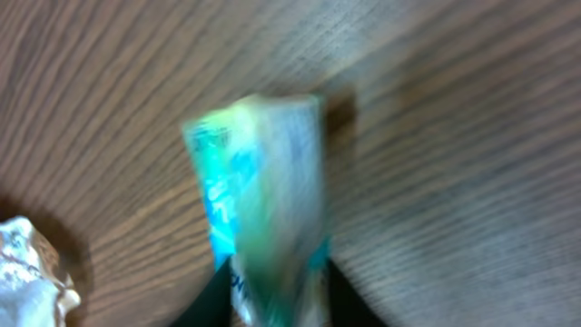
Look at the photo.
How far is it from point x=211, y=275 over to point x=88, y=123 in meters? Leave out the unit. 0.120
Is it point x=409, y=62 or point x=121, y=274 that's closer to the camera? point x=409, y=62
Between point x=428, y=286 and point x=483, y=105, which is at greater depth? point x=428, y=286
When you look at this picture and think about how far things are from the camera, which would you say is nearer, point x=332, y=57 or point x=211, y=275? point x=332, y=57
Give me the depth of point x=88, y=123. (in meters) Leave out the unit. 0.176
